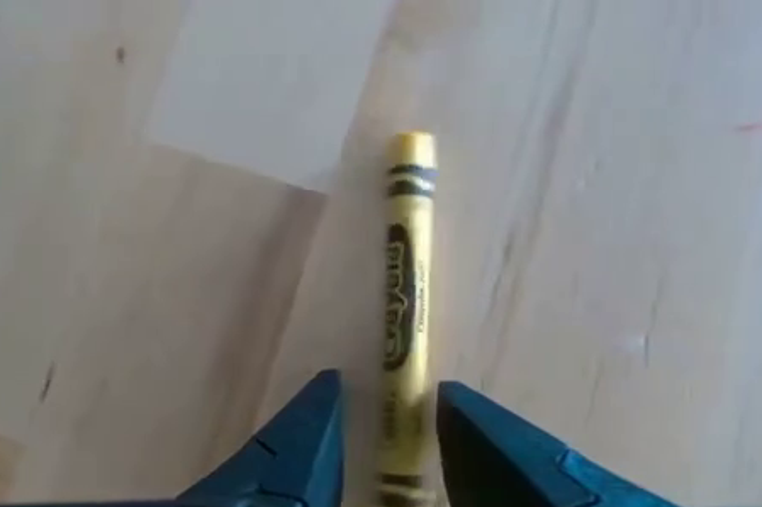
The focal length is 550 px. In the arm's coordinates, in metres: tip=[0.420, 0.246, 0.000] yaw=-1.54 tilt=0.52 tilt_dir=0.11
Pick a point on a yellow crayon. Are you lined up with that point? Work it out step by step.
Yellow crayon: at (403, 497)
Spot straight below the gripper: (405, 399)
Offset right in the image ~ -0.001 m
Offset up in the image ~ -0.019 m
Image right, in the arm's axes = (cos(yaw), sin(yaw)) = (cos(-1.54), sin(-1.54)) = (0.031, -1.000)
Image up, in the arm's axes = (-sin(yaw), cos(yaw)) = (1.000, 0.031)
Move = offset right * image right + offset up * image up = -0.001 * (0.031, -1.000) + (-0.019) * (1.000, 0.031) = (-0.019, 0.000) m
Goal = tip + move = (0.420, 0.246) + (-0.019, 0.000) = (0.401, 0.246) m
Distance to move = sqrt((-0.019)**2 + 0.000**2) = 0.019 m
Lined up (within 0.02 m)? 0.019 < 0.02, so yes
